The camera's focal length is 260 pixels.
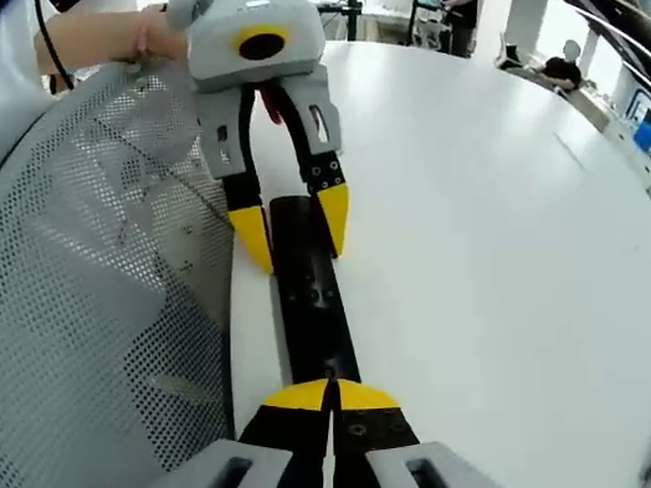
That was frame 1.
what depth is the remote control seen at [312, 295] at 6 inches.
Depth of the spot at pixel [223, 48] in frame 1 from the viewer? 4 inches.
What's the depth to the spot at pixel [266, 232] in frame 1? 6 inches.
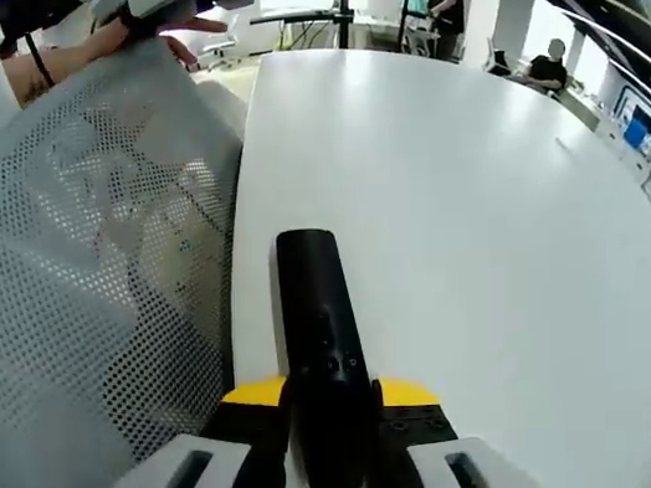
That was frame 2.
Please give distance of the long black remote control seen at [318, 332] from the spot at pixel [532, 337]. 6 inches.
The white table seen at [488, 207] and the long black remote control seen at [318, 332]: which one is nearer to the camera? The long black remote control.
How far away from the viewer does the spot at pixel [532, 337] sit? 5 inches.
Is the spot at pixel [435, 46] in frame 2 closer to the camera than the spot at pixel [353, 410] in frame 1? No.
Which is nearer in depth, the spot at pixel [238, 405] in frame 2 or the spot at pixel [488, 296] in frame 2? The spot at pixel [238, 405] in frame 2.
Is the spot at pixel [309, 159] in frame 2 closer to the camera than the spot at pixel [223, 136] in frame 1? No.
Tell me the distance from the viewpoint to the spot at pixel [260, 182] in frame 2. 8 inches.
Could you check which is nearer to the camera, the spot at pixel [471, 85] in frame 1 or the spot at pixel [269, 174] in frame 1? The spot at pixel [269, 174] in frame 1.
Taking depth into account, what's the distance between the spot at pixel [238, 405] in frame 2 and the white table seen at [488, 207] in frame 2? 9 inches.
